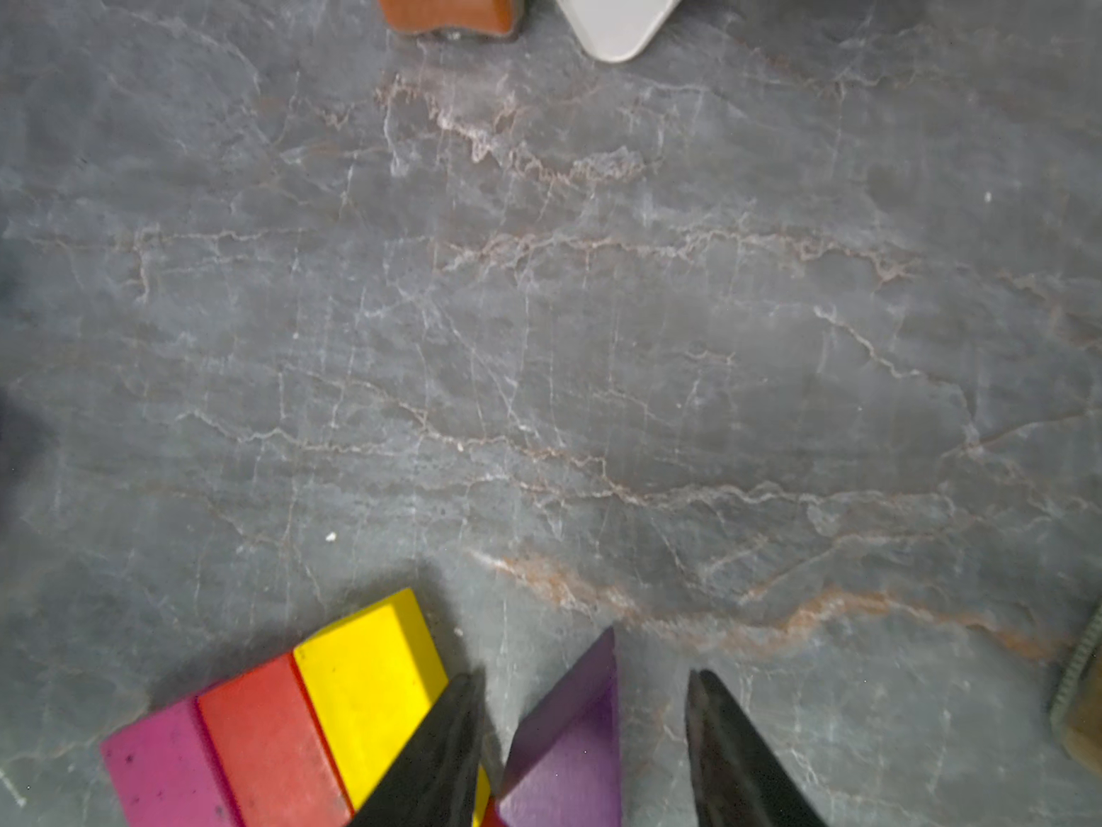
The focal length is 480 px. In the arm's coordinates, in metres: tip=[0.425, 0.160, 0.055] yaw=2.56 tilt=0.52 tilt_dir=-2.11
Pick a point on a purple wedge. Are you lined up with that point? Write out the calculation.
Purple wedge: pixel (570, 760)
Spot straight below the gripper: (590, 616)
Gap right in the image ≈ -0.005 m
Gap up in the image ≈ -0.022 m
Image right, in the arm's axes = (cos(yaw), sin(yaw)) = (cos(2.56), sin(2.56)) = (-0.836, 0.549)
Image up, in the arm's axes = (-sin(yaw), cos(yaw)) = (-0.549, -0.836)
Move = gap right × image right + gap up × image up = -0.005 × (-0.836, 0.549) + (-0.022) × (-0.549, -0.836) = (0.016, 0.016) m
New position = tip + move = (0.425, 0.160) + (0.016, 0.016) = (0.441, 0.176) m
Length of the move = √(0.016² + 0.016²) = 0.023 m
Lined up (within 0.02 m)? 0.023 ≥ 0.02, so no
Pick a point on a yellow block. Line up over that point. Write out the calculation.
Yellow block: pixel (366, 694)
Spot straight below the gripper: (590, 616)
Gap right in the image ≈ -0.060 m
Gap up in the image ≈ -0.016 m
Image right, in the arm's axes = (cos(yaw), sin(yaw)) = (cos(2.56), sin(2.56)) = (-0.836, 0.549)
Image up, in the arm's axes = (-sin(yaw), cos(yaw)) = (-0.549, -0.836)
Move = gap right × image right + gap up × image up = -0.060 × (-0.836, 0.549) + (-0.016) × (-0.549, -0.836) = (0.059, -0.020) m
New position = tip + move = (0.425, 0.160) + (0.059, -0.020) = (0.484, 0.140) m
Length of the move = √(0.059² + (-0.020)²) = 0.062 m
Already lined up (within 0.02 m)? 0.062 ≥ 0.02, so no
